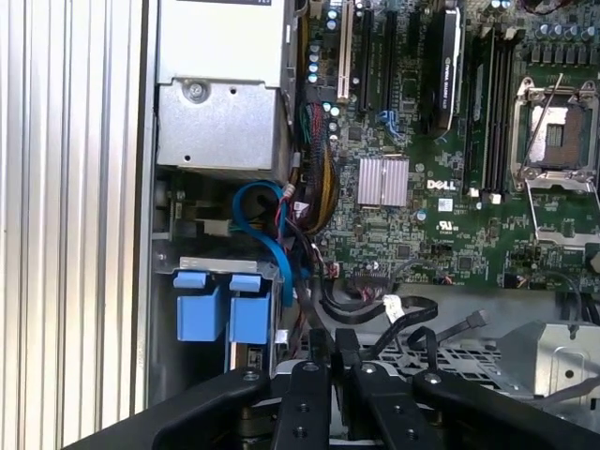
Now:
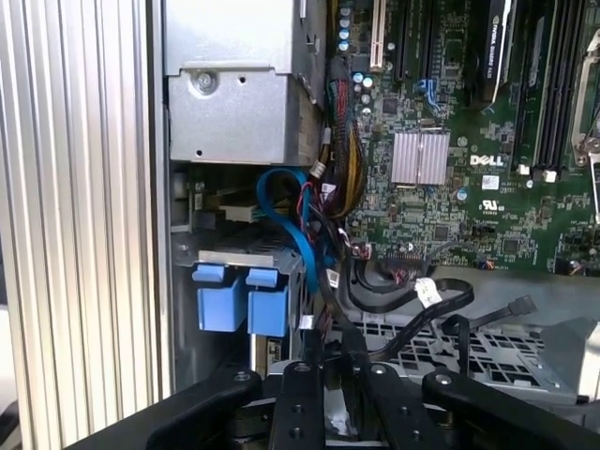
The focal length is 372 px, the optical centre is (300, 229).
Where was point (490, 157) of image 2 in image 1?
[444, 182]
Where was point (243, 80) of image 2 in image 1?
[233, 91]
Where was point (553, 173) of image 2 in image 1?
[498, 196]
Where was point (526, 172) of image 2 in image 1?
[476, 194]
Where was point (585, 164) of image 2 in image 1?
[523, 189]
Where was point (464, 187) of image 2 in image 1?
[423, 208]
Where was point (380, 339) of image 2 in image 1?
hidden
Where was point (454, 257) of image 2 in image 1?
[415, 274]
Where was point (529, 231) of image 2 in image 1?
[480, 248]
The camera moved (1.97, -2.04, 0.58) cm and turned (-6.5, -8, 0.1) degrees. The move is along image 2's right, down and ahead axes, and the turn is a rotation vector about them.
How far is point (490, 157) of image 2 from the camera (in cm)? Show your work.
Match in image 1: (444, 182)
Lens distortion: small
With the camera's turn undone = (444, 182) rotated by (6.5, 8, -0.1) degrees = (512, 133)
Disparity in y = 133 - 157 = -24 px
Pixels from centre = 133 - 229 = -96 px
Depth = (focal length * move down - pixels from centre * move ahead) / disparity = (372 * (-2.04) - (-96) * 0.58) / (-24) = (-758.88 - (-55.68)) / (-24) = -703.2 / (-24) = 29.3 cm
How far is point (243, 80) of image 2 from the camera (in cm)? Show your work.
Match in image 1: (233, 91)
Lens distortion: small
With the camera's turn undone = (233, 91) rotated by (6.5, 8, -0.1) degrees = (283, 43)
Disparity in x = 283 - 243 = 40 px
Pixels from centre = 283 - 300 = -17 px
Depth = (focal length * move right - pixels from centre * move ahead) / disparity = (372 * 1.97 - (-17) * 0.58) / 40 = (732.84 - (-9.86)) / 40 = 742.7 / 40 = 18.6 cm
